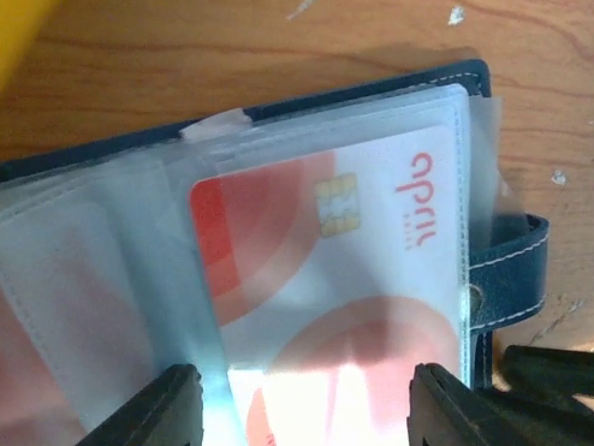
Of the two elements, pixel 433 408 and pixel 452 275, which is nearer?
pixel 433 408

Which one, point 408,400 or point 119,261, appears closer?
point 119,261

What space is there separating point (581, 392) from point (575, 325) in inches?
1.38

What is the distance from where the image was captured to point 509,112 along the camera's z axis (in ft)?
0.394

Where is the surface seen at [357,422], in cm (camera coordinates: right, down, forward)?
(1.4, 4.6, 10.8)

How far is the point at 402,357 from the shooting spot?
0.350ft

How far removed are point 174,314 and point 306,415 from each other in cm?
3.8

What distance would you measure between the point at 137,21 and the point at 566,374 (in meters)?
0.139

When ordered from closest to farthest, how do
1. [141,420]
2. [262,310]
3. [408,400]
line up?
[141,420] < [262,310] < [408,400]

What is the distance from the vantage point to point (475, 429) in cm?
6.6

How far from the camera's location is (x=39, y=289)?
81mm

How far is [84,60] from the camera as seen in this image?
0.261 ft

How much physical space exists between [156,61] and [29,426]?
0.072 m

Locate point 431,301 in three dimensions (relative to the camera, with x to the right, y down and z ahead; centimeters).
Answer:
(3.0, 1.7, 10.5)

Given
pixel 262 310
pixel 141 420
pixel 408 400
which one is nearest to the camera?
pixel 141 420

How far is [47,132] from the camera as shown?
80 millimetres

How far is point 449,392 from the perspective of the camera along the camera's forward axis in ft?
0.255

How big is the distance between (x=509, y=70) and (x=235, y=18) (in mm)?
71

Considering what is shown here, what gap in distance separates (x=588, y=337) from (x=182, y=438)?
0.483 ft

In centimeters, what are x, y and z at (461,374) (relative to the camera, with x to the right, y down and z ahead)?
(4.1, 3.7, 11.6)

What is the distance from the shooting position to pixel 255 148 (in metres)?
0.083

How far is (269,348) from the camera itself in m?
0.094
